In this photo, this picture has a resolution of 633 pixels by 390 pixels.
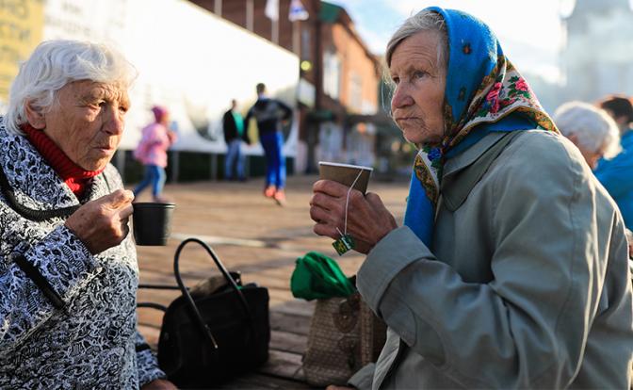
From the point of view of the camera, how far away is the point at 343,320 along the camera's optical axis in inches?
86.9

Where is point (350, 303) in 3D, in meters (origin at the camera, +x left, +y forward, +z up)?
(-0.16, 2.21, -0.50)

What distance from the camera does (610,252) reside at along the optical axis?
3.42 feet

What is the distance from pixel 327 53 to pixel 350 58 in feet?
18.0

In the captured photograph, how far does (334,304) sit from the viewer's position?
2.23 meters

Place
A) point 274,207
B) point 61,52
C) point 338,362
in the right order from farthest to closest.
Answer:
point 274,207
point 338,362
point 61,52

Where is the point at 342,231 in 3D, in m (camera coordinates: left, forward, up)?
(-0.06, 1.06, -0.08)

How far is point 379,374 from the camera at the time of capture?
1232 mm

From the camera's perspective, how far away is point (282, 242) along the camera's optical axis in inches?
208

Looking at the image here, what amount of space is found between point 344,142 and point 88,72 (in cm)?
2778

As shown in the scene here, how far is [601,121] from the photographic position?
293cm

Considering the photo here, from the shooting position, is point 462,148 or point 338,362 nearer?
point 462,148

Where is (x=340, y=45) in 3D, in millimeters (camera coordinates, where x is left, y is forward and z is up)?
(-1331, 26422, 8273)

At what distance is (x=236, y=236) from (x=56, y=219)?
4.19 metres

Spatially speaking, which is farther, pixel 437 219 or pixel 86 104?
pixel 86 104

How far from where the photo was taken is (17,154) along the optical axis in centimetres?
134

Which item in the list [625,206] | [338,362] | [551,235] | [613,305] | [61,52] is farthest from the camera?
[625,206]

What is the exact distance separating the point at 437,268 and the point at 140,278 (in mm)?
3150

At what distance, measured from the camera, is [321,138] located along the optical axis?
24.5m

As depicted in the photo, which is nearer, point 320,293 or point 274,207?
point 320,293

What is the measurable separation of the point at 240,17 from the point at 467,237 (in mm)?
20392

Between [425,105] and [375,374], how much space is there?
720 millimetres

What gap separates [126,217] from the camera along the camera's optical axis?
132 cm
